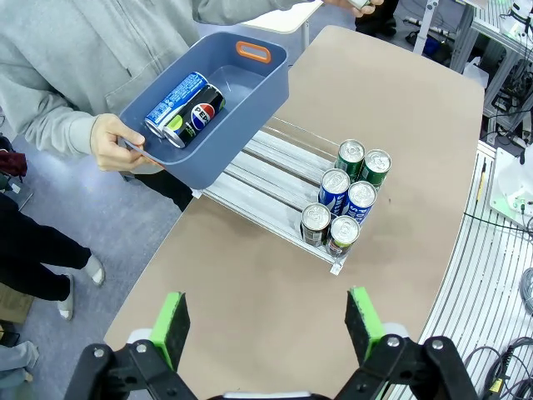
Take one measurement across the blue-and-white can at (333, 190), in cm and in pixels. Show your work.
Real span: about 4.8 cm
Opposite edges: (321, 187), (346, 194)
Apparent span = sqrt((346 - 321)^2 + (194 - 187)^2) = 26 px
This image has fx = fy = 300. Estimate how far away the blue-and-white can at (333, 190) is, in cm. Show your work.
Distance = focal length * real span / apparent span = 300 * 4.8 / 26 = 55.4 cm
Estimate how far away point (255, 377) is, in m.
0.530
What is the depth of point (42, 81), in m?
0.423
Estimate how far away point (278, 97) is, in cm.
50.4
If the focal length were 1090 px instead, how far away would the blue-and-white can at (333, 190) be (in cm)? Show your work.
Distance = focal length * real span / apparent span = 1090 * 4.8 / 26 = 201.2 cm
